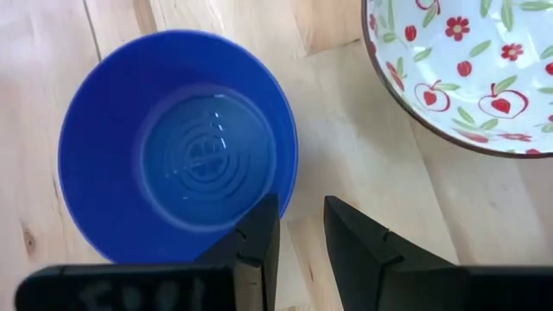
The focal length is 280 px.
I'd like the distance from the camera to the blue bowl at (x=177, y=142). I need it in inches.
7.1 in
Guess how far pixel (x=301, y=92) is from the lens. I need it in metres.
0.178 m
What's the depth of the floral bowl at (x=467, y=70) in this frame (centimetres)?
15.7 cm
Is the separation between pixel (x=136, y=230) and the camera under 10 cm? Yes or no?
no
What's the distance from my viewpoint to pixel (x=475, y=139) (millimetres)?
117 mm
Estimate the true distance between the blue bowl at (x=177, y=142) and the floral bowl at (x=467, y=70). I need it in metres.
0.179 m
